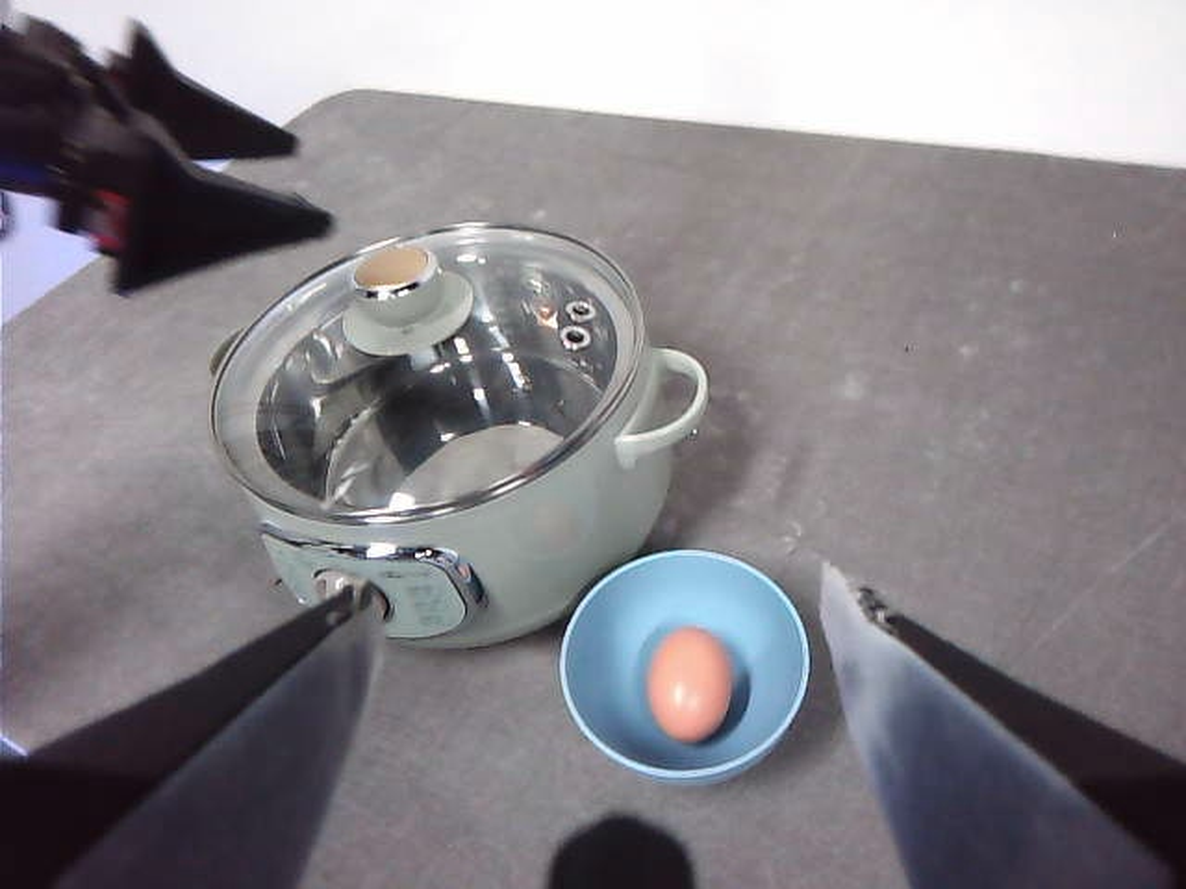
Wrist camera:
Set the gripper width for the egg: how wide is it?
About 4.1 centimeters
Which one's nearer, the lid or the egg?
The egg
